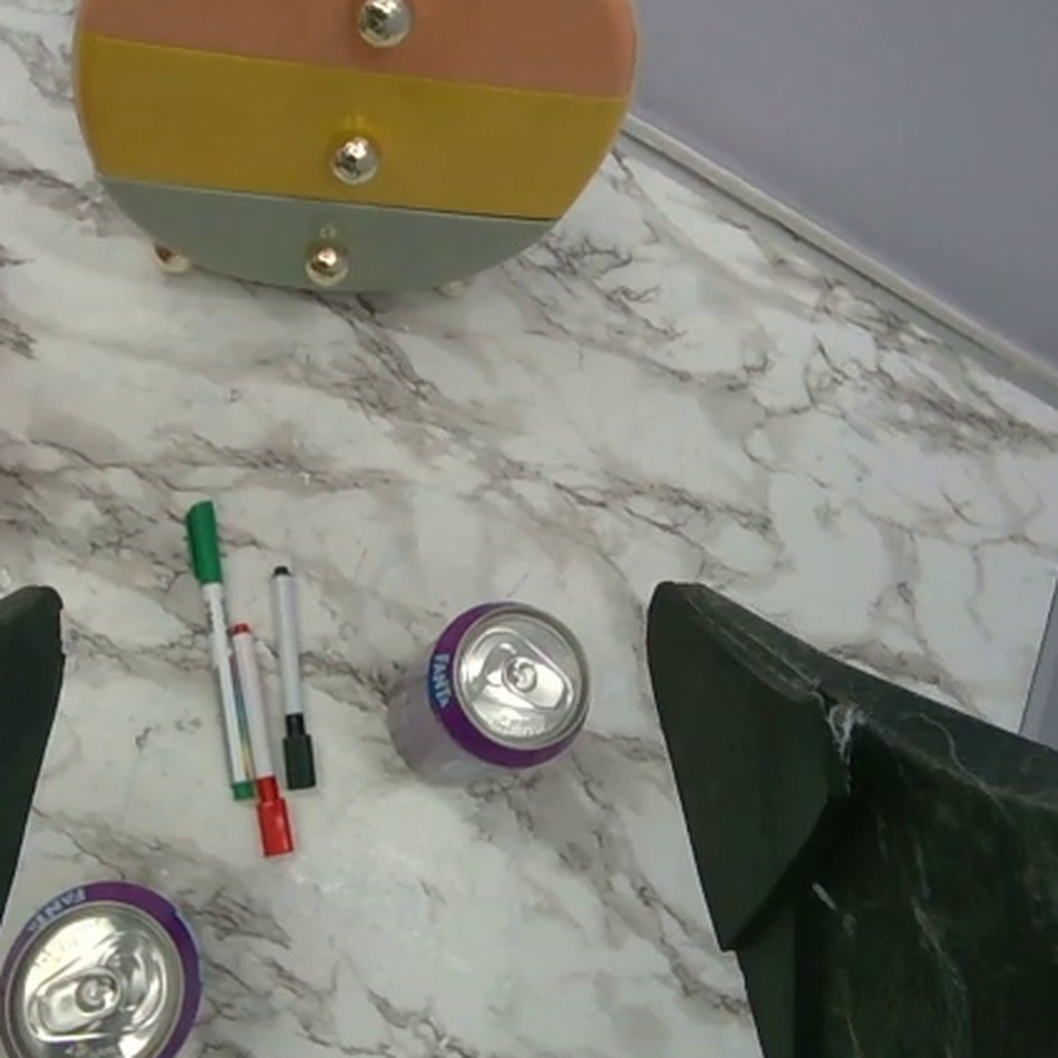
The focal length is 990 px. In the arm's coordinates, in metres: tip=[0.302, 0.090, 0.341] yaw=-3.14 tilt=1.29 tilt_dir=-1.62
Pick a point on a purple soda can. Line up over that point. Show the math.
Purple soda can: at (104, 963)
Spot straight below the gripper: (241, 804)
Gap right in the image ≈ -0.046 m
Gap up in the image ≈ -0.060 m
Image right, in the arm's axes = (cos(yaw), sin(yaw)) = (cos(-3.14), sin(-3.14)) = (-1.000, -0.002)
Image up, in the arm's axes = (-sin(yaw), cos(yaw)) = (0.002, -1.000)
Move = gap right * image right + gap up * image up = -0.046 * (-1.000, -0.002) + (-0.060) * (0.002, -1.000) = (0.046, 0.060) m
New position = tip + move = (0.302, 0.090) + (0.046, 0.060) = (0.348, 0.150) m
Length of the move = sqrt(0.046^2 + 0.060^2) = 0.076 m
Lined up before moving (within 0.02 m)? 0.076 >= 0.02, so no
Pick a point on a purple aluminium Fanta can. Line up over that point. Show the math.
Purple aluminium Fanta can: at (500, 698)
Spot straight below the gripper: (241, 804)
Gap right in the image ≈ 0.089 m
Gap up in the image ≈ 0.028 m
Image right, in the arm's axes = (cos(yaw), sin(yaw)) = (cos(-3.14), sin(-3.14)) = (-1.000, -0.002)
Image up, in the arm's axes = (-sin(yaw), cos(yaw)) = (0.002, -1.000)
Move = gap right * image right + gap up * image up = 0.089 * (-1.000, -0.002) + 0.028 * (0.002, -1.000) = (-0.089, -0.028) m
New position = tip + move = (0.302, 0.090) + (-0.089, -0.028) = (0.213, 0.062) m
Length of the move = sqrt((-0.089)^2 + (-0.028)^2) = 0.093 m
Lined up before moving (within 0.02 m)? 0.093 >= 0.02, so no
